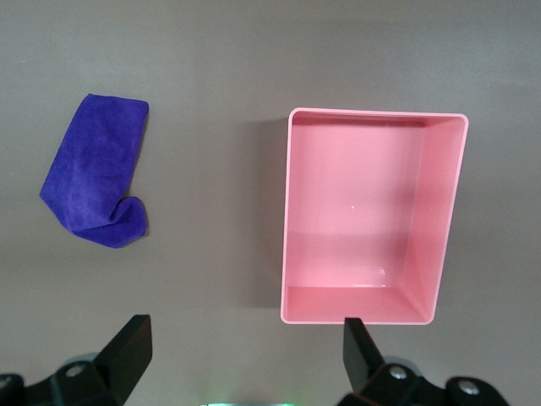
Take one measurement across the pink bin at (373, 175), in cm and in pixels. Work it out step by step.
Physical span ≈ 25.2 cm
Edges: (285, 214), (449, 221)
Span in the image = sqrt((449 - 285)^2 + (221 - 214)^2) = 164 px
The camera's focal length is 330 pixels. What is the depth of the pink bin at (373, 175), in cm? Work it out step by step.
Distance from the camera = focal length * physical span / span in the image = 330 * 25.2 / 164 = 50.7 cm
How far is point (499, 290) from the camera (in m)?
0.607
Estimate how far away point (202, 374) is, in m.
0.642
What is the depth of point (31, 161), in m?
0.532
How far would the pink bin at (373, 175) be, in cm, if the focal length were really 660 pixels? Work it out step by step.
Distance from the camera = focal length * physical span / span in the image = 660 * 25.2 / 164 = 101.4 cm
